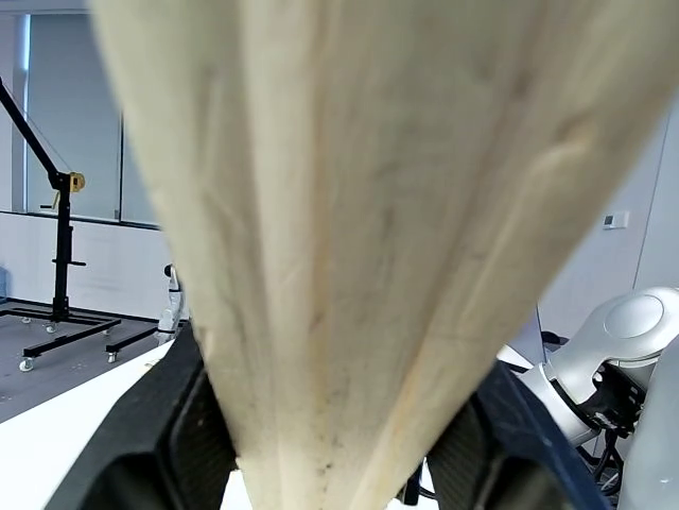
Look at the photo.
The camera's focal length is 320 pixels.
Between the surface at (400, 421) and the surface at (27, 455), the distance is 59.2 centimeters.
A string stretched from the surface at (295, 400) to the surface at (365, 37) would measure 5.1 centimeters.
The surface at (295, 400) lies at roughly 5.6 centimeters from the camera.
